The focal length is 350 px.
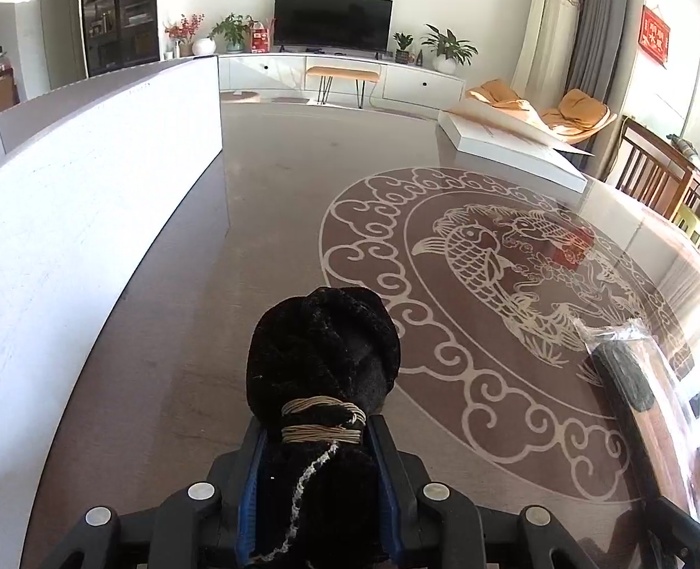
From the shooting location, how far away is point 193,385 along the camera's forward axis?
131mm

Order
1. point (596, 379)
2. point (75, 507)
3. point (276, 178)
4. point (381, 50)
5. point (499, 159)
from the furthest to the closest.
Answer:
point (381, 50), point (499, 159), point (276, 178), point (596, 379), point (75, 507)

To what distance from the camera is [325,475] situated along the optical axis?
0.081 m

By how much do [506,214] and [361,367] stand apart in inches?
9.67

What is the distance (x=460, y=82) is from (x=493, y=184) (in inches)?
102.00

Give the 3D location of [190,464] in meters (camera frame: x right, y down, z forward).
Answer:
(-0.058, 0.065, 0.106)

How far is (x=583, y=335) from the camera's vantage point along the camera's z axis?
191mm

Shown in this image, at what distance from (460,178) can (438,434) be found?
0.273 metres

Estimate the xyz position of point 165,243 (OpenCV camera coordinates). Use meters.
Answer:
(-0.115, -0.029, 0.198)

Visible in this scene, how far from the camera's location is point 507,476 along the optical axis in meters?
0.119

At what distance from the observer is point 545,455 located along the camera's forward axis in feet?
0.418

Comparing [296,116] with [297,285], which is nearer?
[297,285]

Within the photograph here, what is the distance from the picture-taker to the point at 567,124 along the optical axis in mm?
1682

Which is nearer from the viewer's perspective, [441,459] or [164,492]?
[164,492]

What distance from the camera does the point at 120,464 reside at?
9.9 centimetres

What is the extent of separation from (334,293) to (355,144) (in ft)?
0.918

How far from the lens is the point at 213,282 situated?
177 mm

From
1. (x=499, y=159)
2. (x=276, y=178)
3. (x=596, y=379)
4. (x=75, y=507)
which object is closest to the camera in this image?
(x=75, y=507)

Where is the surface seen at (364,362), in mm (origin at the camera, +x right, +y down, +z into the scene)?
(5, 25, 113)

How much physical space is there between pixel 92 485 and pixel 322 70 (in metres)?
2.593

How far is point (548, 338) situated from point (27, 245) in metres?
0.257

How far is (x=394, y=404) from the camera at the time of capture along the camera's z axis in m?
0.138

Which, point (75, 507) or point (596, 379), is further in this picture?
point (596, 379)
